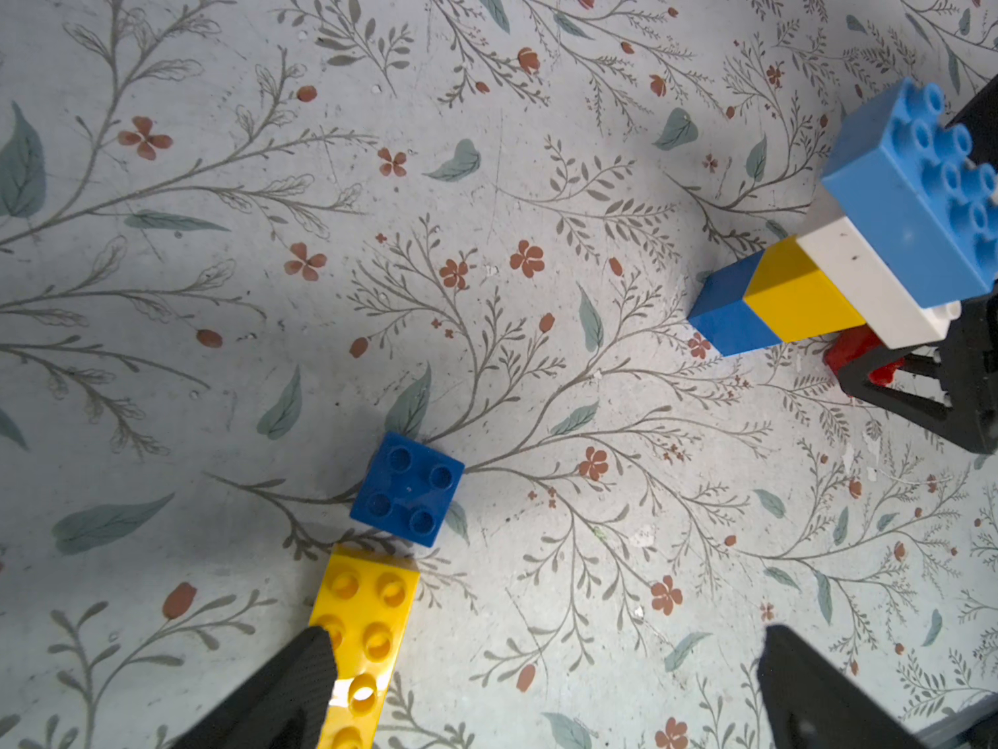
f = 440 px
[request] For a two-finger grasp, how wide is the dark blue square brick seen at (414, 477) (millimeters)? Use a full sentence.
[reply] Measured across, the dark blue square brick seen at (414, 477) comes to 31 millimeters.
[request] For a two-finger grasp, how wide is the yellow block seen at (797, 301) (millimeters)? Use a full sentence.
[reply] Measured across, the yellow block seen at (797, 301) comes to 41 millimeters.
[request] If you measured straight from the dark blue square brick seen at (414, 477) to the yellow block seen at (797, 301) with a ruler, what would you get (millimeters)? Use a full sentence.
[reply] Taking depth into account, the dark blue square brick seen at (414, 477) and the yellow block seen at (797, 301) are 170 millimeters apart.
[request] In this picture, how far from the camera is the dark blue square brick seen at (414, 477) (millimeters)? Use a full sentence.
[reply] The dark blue square brick seen at (414, 477) sits 164 millimeters from the camera.
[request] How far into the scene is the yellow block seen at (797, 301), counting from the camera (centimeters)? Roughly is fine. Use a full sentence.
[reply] From where the picture was taken, the yellow block seen at (797, 301) is about 19 centimeters away.
